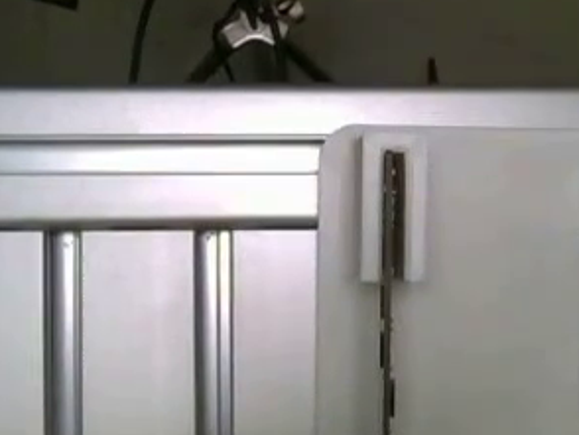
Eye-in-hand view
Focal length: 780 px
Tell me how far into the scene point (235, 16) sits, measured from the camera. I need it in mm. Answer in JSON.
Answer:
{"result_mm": 675}
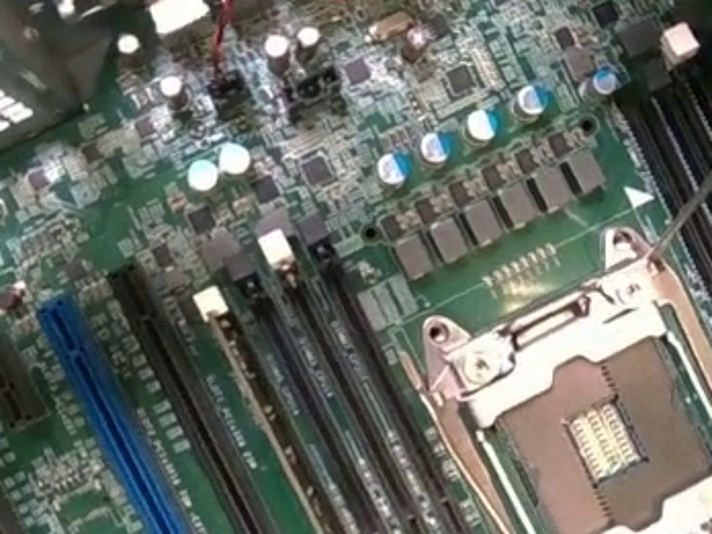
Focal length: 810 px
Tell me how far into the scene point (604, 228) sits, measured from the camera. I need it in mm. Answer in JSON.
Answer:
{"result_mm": 227}
